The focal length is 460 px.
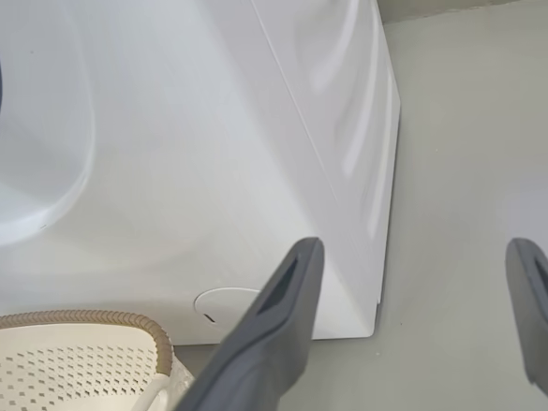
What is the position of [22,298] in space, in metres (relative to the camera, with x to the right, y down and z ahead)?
(-0.229, 0.086, 0.508)

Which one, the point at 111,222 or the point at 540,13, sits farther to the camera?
the point at 540,13

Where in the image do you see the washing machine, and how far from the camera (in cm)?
[222, 75], 24.4 cm

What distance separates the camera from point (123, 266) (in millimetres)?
420

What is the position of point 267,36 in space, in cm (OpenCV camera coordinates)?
(-0.4, -9.8, 27.3)

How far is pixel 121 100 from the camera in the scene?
0.906ft

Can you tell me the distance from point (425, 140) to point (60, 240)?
0.436 metres

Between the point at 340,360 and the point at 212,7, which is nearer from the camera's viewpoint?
the point at 212,7

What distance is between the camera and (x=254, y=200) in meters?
0.314

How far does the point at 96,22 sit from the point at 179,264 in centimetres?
20.8

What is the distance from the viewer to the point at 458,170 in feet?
1.817

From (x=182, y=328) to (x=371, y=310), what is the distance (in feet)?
0.616

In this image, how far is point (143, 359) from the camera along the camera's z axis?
468 mm

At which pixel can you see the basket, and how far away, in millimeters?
(35, 393), 549 millimeters

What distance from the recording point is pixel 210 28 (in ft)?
0.749

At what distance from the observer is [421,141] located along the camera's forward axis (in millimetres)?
618

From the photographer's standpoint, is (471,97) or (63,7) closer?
(63,7)

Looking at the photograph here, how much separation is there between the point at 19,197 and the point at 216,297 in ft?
0.548

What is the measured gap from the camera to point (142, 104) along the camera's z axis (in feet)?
0.899
